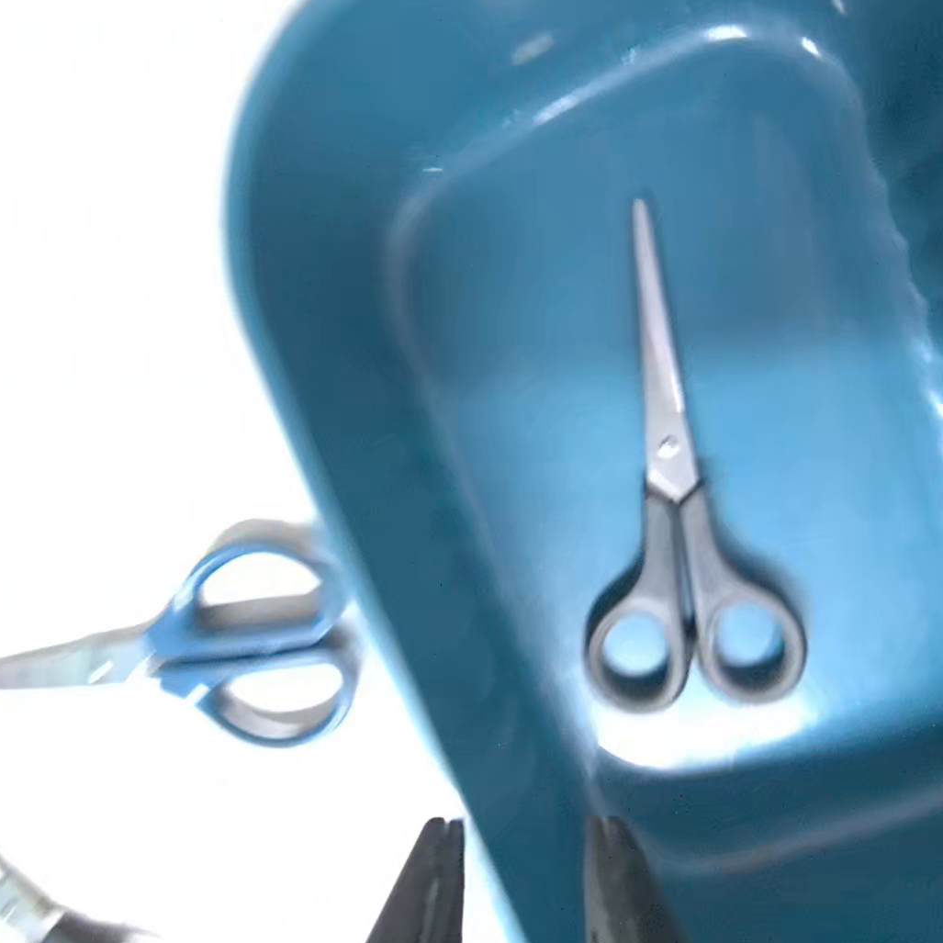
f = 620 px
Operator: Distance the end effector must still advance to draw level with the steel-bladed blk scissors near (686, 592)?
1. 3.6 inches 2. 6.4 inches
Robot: 1.
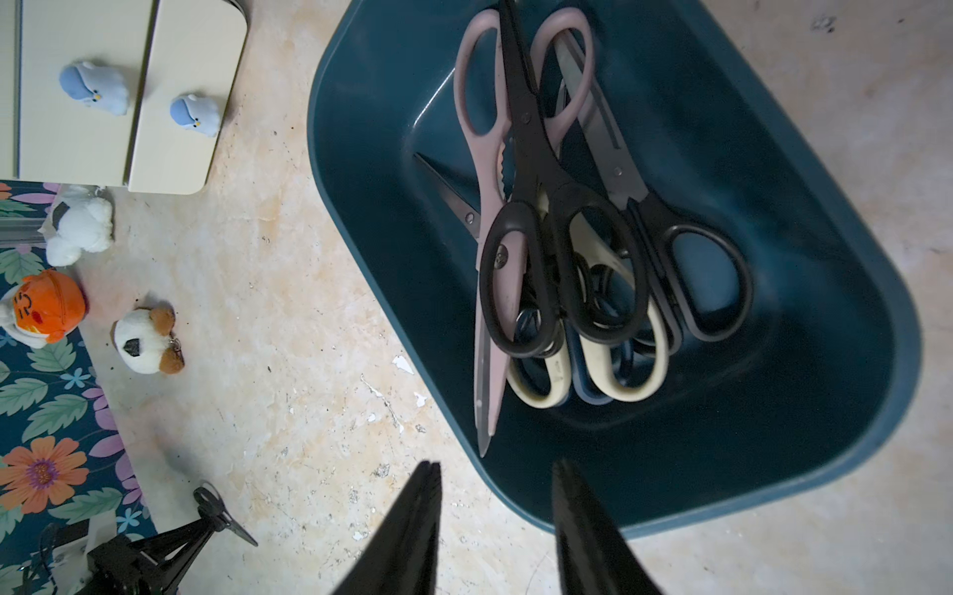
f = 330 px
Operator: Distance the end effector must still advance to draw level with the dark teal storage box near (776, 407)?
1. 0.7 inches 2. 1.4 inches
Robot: 2.
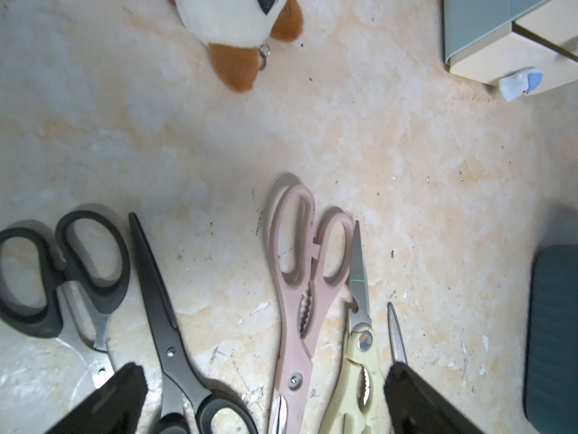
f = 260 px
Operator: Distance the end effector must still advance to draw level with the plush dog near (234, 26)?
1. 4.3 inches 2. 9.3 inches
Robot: 1.
